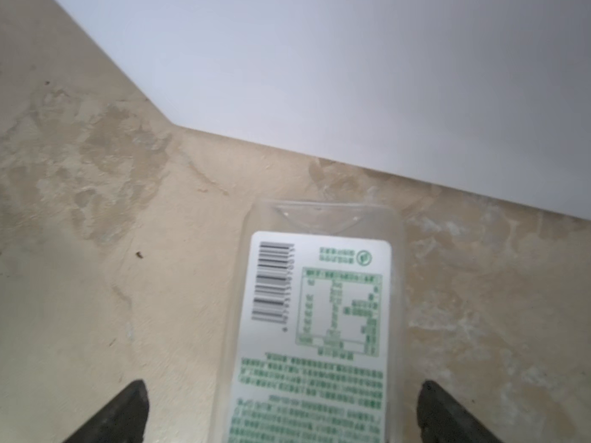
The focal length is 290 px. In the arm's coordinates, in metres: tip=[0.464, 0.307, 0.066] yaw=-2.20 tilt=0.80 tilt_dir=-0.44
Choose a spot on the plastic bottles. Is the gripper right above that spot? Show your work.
Plastic bottles: at (317, 343)
Spot straight below the gripper: (282, 404)
Error right in the picture ≈ 0.013 m
Error up in the picture ≈ 0.018 m
Picture right, in the arm's axes = (cos(yaw), sin(yaw)) = (cos(-2.20), sin(-2.20)) = (-0.589, -0.808)
Picture up, in the arm's axes = (-sin(yaw), cos(yaw)) = (0.808, -0.589)
Move = error right × picture right + error up × picture up = 0.013 × (-0.589, -0.808) + 0.018 × (0.808, -0.589) = (0.007, -0.021) m
Target = tip + move = (0.464, 0.307) + (0.007, -0.021) = (0.471, 0.286) m
Distance to move = √(0.007² + (-0.021)²) = 0.022 m
Lined up (within 0.02 m)? 0.022 ≥ 0.02, so no
